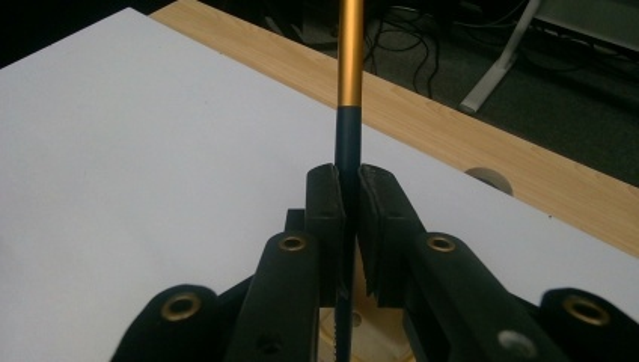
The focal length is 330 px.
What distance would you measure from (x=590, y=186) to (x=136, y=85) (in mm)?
501

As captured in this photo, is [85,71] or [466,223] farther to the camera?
[85,71]

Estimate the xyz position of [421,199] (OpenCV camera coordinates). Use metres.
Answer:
(0.090, 0.017, 0.289)

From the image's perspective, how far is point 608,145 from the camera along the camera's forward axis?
1254 mm

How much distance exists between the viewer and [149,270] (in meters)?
0.255

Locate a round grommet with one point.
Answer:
[489,180]

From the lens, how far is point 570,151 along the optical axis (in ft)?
4.063

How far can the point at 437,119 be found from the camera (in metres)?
0.375

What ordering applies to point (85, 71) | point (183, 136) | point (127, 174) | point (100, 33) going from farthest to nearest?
point (100, 33) → point (85, 71) → point (183, 136) → point (127, 174)

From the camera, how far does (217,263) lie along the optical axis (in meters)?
0.258

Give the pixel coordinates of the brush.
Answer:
[348,74]

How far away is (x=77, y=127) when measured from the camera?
0.345 m

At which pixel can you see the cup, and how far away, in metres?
(377,332), 0.217 metres

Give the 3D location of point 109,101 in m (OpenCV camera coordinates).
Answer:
(-0.237, -0.089, 0.368)

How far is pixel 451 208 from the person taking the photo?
0.929 feet

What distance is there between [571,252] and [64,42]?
62.0cm

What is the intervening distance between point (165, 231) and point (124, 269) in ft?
0.132

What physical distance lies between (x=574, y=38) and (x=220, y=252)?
2.083 metres

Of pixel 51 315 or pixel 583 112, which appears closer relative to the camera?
pixel 51 315

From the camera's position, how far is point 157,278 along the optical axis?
0.251 metres
